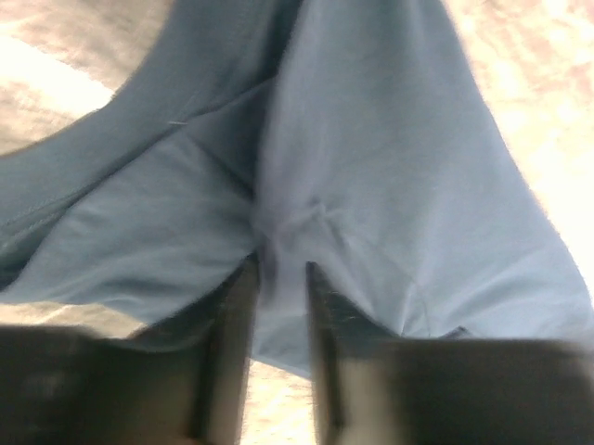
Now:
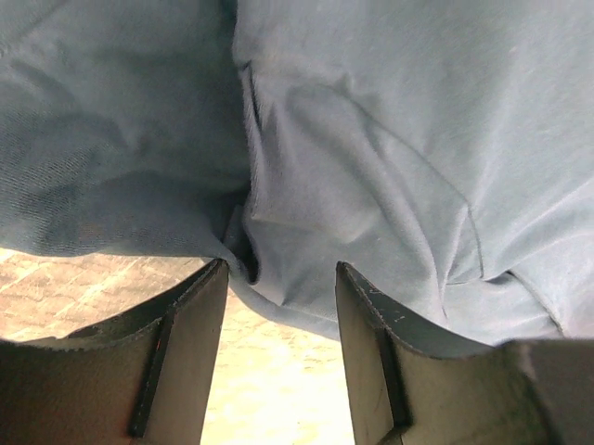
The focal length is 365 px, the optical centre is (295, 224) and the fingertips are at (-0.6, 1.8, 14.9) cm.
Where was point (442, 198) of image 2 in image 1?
[393, 278]
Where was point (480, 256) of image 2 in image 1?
[427, 320]
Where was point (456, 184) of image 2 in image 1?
[404, 269]
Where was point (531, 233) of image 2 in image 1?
[472, 301]
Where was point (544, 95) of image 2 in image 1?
[466, 211]
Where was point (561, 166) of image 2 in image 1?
[489, 254]
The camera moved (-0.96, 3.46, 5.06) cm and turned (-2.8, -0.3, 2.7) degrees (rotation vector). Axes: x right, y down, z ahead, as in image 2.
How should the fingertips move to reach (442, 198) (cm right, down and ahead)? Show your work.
Same point in image 1: (393, 278)
Lens distortion: small
Without the rotation = (393, 278) rotated by (2.8, 0.3, -2.7) degrees = (396, 255)
Parallax in y = 255 - 198 = 57 px
Pixels from centre = 255 - 224 = 31 px
Depth = (focal length · move down - pixels from centre · move ahead) / parallax = (365 · 3.46 - 31 · 5.06) / 57 = (1262.9 - 156.86) / 57 = 1106.04 / 57 = 19.4 cm
Right of the camera = (x - centre x) · depth / focal length = (442 - 295) · 19.4 / 365 = 7.8 cm
Down from the camera = (y - centre y) · depth / focal length = (198 - 224) · 19.4 / 365 = -1.4 cm
From the fingertips = (right, down, depth) - fingertips = (7.8, -1.4, 19.4) - (-0.6, 1.8, 14.9) = (8.4, -3.2, 4.5) cm
Would closing now pinch that exact spot? no
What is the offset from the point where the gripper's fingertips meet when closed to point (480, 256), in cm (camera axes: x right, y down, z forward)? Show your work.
Same point in image 1: (427, 320)
Lens distortion: small
Without the rotation = (427, 320) rotated by (2.8, 0.3, -2.7) degrees = (432, 295)
Parallax in x = 432 - 480 = -48 px
Pixels from centre = 432 - 295 = 137 px
Depth = (focal length · move right - pixels from centre · move ahead) / parallax = (365 · (-0.96) - 137 · 5.06) / (-48) = (-350.4 - 693.22) / (-48) = -1043.62 / (-48) = 21.7 cm
Right of the camera = (x - centre x) · depth / focal length = (480 - 295) · 21.7 / 365 = 11.0 cm
Down from the camera = (y - centre y) · depth / focal length = (256 - 224) · 21.7 / 365 = 1.9 cm
From the fingertips = (right, down, depth) - fingertips = (11.0, 1.9, 21.7) - (-0.6, 1.8, 14.9) = (11.6, 0.1, 6.8) cm
Would closing now pinch that exact spot? no
